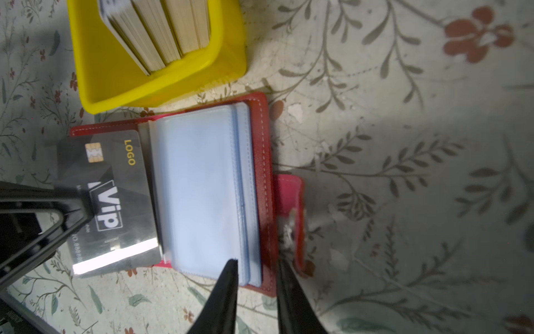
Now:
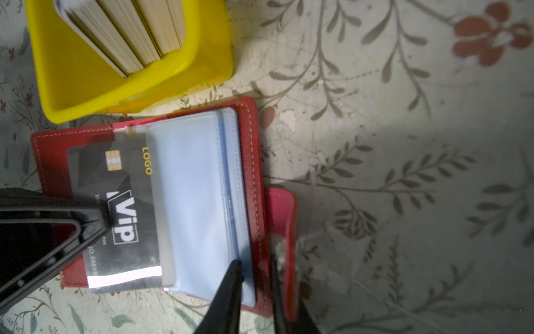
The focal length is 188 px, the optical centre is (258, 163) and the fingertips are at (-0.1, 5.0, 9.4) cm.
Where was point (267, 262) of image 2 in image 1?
[274, 243]
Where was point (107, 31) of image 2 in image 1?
[139, 34]
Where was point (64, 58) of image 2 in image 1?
[99, 57]
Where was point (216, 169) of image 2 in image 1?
[228, 158]
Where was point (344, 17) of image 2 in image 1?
[347, 21]
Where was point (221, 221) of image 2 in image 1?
[232, 205]
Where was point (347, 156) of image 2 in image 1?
[348, 144]
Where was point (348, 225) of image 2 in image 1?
[348, 207]
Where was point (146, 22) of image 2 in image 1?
[172, 26]
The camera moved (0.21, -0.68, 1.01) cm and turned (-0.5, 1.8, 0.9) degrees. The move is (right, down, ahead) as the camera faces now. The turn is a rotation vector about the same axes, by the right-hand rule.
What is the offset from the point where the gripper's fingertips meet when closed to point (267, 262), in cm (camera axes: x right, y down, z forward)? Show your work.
Match in image 1: (274, 243)
Lens distortion: small
With the camera's turn undone = (274, 243) rotated by (0.5, -1.8, -0.9) degrees = (269, 241)
Parallax in y = 241 - 262 = -21 px
Pixels from centre = 241 - 163 = 78 px
Depth = (focal length * move down - pixels from centre * move ahead) / parallax = (188 * (-0.68) - 78 * 1.01) / (-21) = (-127.84 - 78.78) / (-21) = -206.62 / (-21) = 9.8 cm
Right of the camera: about 0.5 cm
Down from the camera: about 4.9 cm
From the fingertips = (right, down, depth) - fingertips = (0.5, 4.9, 9.8) - (-0.1, 5.0, 9.4) = (0.6, -0.1, 0.4) cm
If I closed now, would that point be between the fingertips? yes
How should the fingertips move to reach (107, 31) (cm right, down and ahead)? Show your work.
Match in image 1: (139, 34)
Lens distortion: small
With the camera's turn undone = (139, 34) rotated by (0.5, -1.8, -0.9) degrees = (128, 31)
Parallax in x = 128 - 107 = 21 px
Pixels from centre = 128 - 258 = -130 px
Depth = (focal length * move right - pixels from centre * move ahead) / parallax = (188 * 0.21 - (-130) * 1.01) / 21 = (39.48 - (-131.3)) / 21 = 170.78 / 21 = 8.1 cm
Right of the camera: about -6.5 cm
Down from the camera: about -5.3 cm
From the fingertips = (right, down, depth) - fingertips = (-6.5, -5.3, 8.1) - (-0.1, 5.0, 9.4) = (-6.4, -10.3, -1.3) cm
If I closed now, would that point be between the fingertips? no
